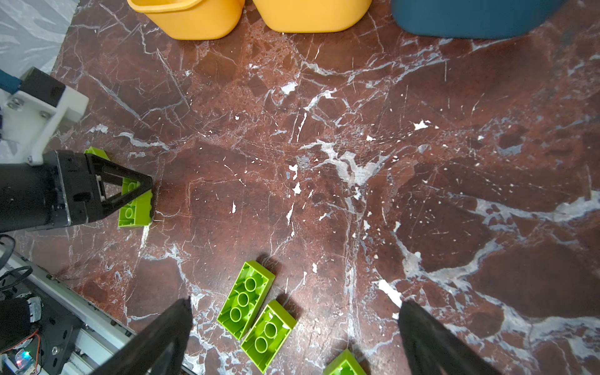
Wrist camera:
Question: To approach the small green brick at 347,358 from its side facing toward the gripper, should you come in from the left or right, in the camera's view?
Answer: left

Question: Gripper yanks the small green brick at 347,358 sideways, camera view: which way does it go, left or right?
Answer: left

